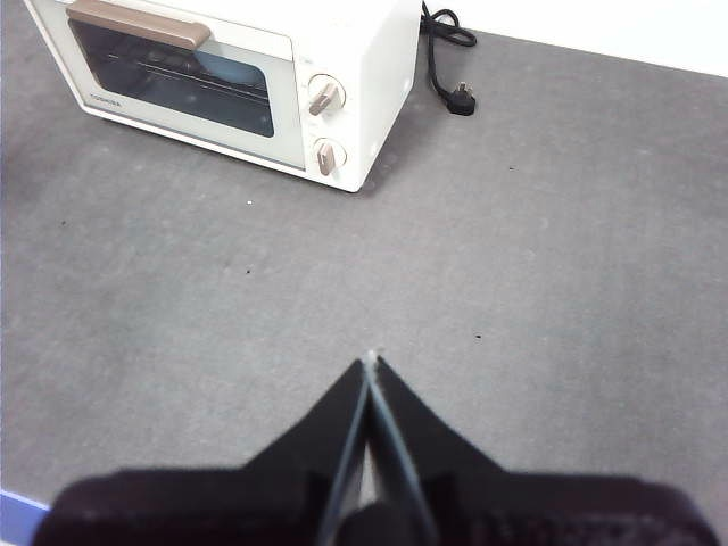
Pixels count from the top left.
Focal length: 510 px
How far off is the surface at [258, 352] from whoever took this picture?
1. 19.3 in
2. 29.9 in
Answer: 1.
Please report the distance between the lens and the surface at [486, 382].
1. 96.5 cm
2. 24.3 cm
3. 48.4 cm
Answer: 3.
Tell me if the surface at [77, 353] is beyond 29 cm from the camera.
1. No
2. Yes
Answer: 2.
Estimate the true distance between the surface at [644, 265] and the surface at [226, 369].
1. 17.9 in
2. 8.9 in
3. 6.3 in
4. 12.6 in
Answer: 1.
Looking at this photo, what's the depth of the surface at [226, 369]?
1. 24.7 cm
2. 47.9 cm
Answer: 2.
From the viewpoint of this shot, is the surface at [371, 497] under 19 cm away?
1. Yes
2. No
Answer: 2.
